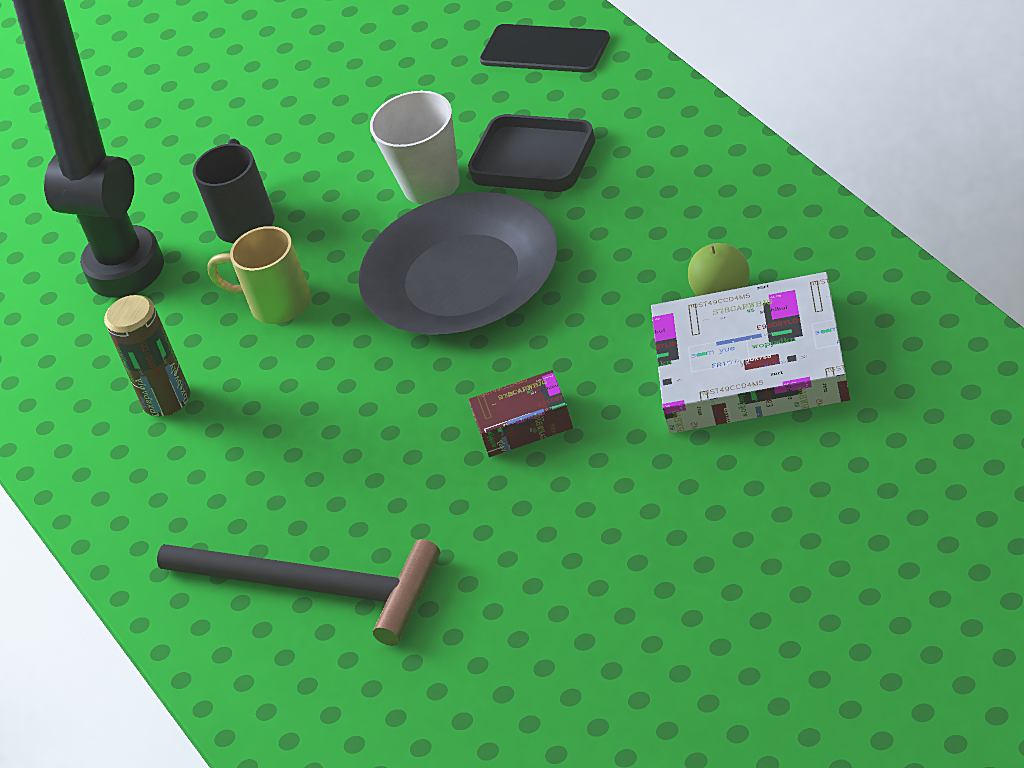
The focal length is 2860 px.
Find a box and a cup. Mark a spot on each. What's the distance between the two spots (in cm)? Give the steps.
Box: pixel (748, 353), depth ≈ 280.8 cm
Cup: pixel (418, 144), depth ≈ 305.0 cm
Difference in the image plane ≈ 40.1 cm
Depth difference = 305.0 - 280.8 = 24.2 cm
Straight-line distance = sqrt(difference in the image plane^2 + depth difference^2) = sqrt(40.1^2 + 24.2^2) = 46.8 cm
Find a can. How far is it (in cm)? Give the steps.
Location: (147, 355)
Opposite edges: (124, 366), (170, 346)
Span in the image = sqrt((170 - 124)^2 + (366 - 346)^2) = 50 px
Actual span ≈ 5.1 cm
Depth = focal length * actual span / span in the image = 2860 * 5.1 / 50 = 291.7 cm
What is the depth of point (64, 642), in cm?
393.3
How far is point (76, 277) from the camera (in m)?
3.17
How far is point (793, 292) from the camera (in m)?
2.85
